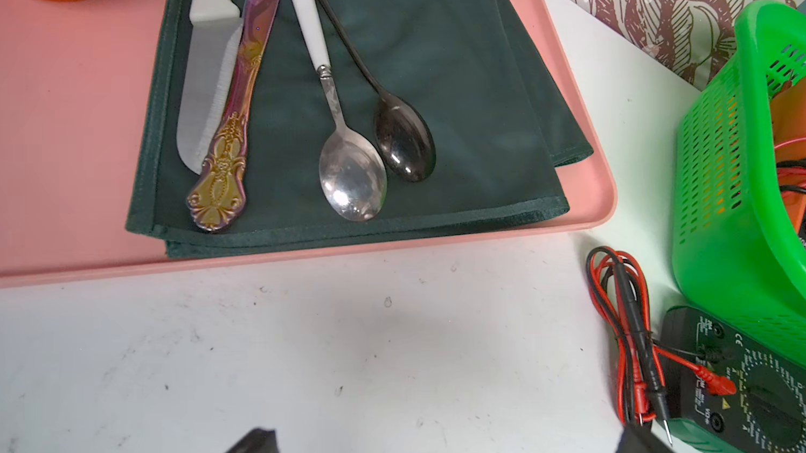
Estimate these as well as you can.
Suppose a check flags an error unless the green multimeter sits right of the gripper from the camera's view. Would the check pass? yes
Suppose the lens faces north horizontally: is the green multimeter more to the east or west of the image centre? east
